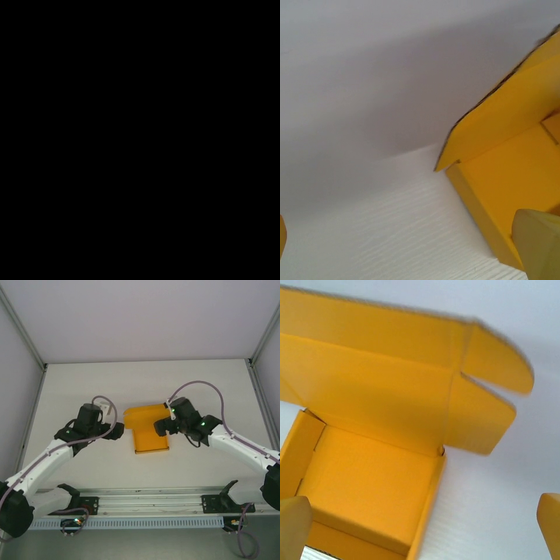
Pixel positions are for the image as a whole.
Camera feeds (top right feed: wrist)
Prompt: How deep is the paper box at [523, 187] relative to the fingertips, in the gripper's pointing direction, in cm?
Response: The remaining forward travel before the fingers are even with the paper box at [523, 187] is 13.8 centimetres.

Prompt: For the next grasp on the paper box at [523, 187], shift left or shift right?
Response: The paper box at [523, 187] lies to the gripper's right.

